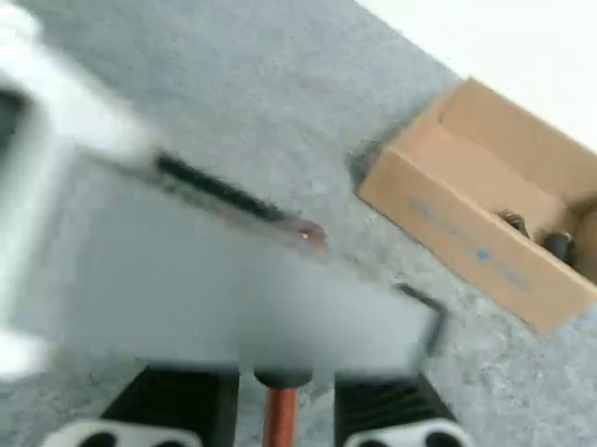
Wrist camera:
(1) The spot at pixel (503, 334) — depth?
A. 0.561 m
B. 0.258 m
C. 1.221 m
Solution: B.
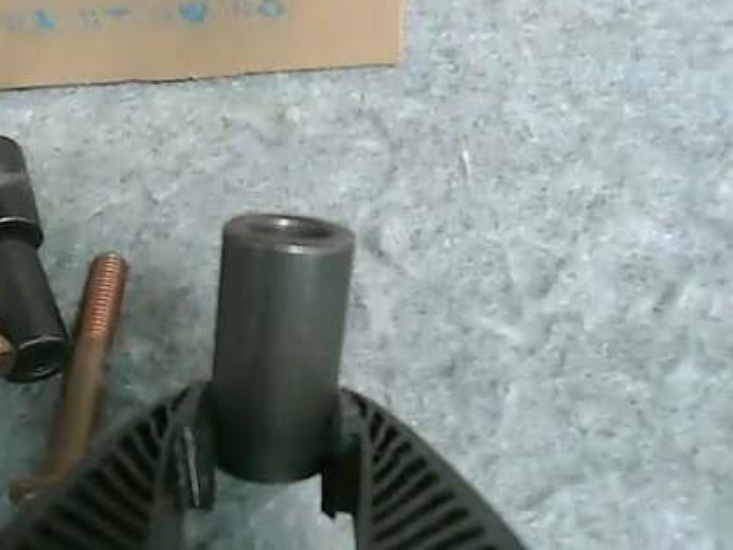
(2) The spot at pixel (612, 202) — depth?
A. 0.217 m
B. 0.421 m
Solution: A.
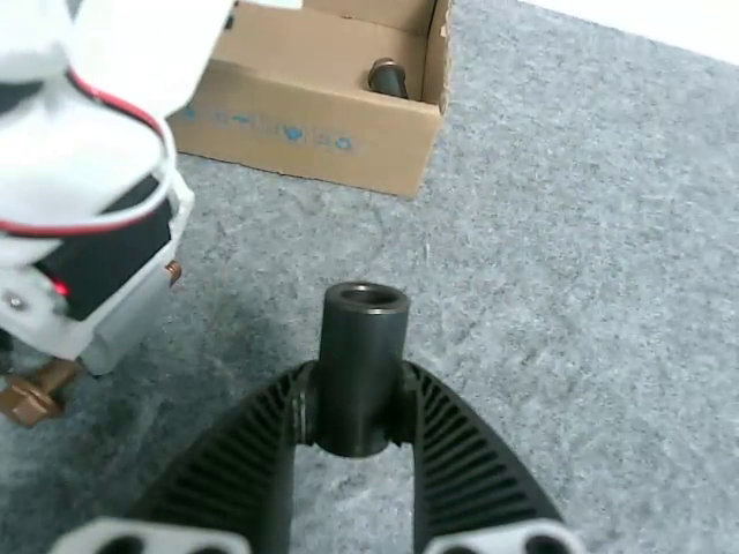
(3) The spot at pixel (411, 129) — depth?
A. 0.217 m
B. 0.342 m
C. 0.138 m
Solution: A.
